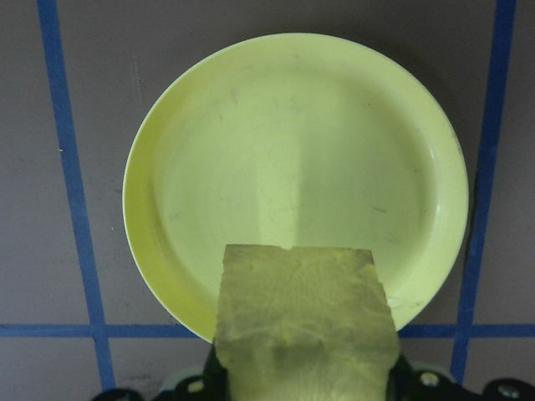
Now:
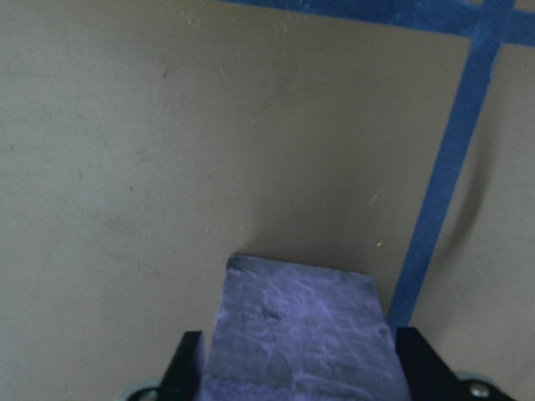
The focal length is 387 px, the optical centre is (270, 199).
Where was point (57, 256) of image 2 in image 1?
out of view
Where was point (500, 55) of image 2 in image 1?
[471, 338]
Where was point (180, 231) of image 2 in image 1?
out of view
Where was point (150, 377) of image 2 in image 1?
out of view
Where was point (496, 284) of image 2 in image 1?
out of view
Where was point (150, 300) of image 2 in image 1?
out of view
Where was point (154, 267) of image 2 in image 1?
out of view
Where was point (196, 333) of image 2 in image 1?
on the gripper
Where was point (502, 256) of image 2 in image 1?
out of view
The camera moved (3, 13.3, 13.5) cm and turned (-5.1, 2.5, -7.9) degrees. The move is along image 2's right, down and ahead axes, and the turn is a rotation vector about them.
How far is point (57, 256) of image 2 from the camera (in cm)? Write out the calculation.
Match in image 1: out of view, so can't triangulate
Estimated depth: about 16.5 cm
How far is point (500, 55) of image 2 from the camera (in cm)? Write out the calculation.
Match in image 1: (471, 338)
Lens distortion: small
With the camera's turn undone = (471, 338) rotated by (5.1, -2.5, 7.9) degrees = (427, 322)
Parallax in y = 322 - 55 = 267 px
Pixels from centre = 322 - 199 = 123 px
Depth = (focal length * move down - pixels from centre * move ahead) / parallax = (387 * 13.3 - 123 * 13.5) / 267 = (5147.1 - 1660.5) / 267 = 3486.6 / 267 = 13.1 cm
